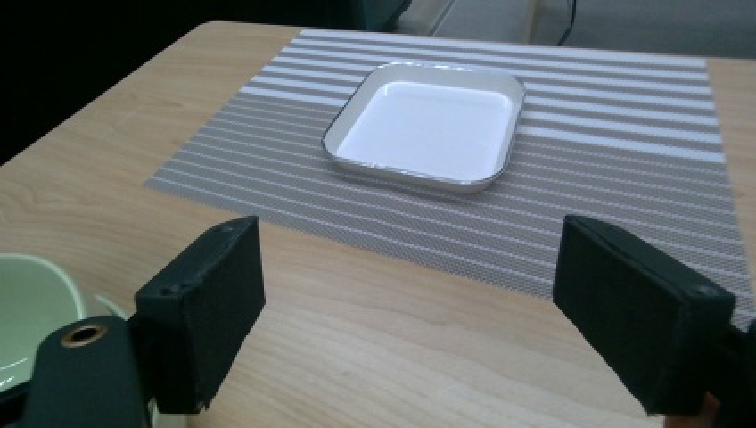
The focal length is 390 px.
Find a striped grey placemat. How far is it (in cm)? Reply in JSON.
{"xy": [617, 159], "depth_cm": 29.9}
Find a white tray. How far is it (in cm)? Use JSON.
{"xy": [421, 129], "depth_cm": 34.7}
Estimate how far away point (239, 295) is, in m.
0.08
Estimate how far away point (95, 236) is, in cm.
31.4
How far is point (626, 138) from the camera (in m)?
0.31
